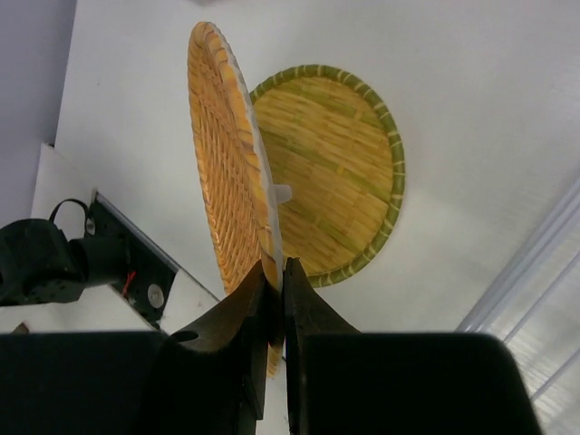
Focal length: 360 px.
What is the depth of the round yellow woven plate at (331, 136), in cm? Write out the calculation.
Real span ~ 15.8 cm
Edges: (315, 65), (358, 270)
Apparent span = sqrt((358 - 315)**2 + (270 - 65)**2) = 209 px
Depth = focal length * real span / apparent span = 360 * 15.8 / 209 = 27.2 cm
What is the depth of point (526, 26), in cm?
21.1
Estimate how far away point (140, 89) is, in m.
0.439
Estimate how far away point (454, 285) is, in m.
0.240
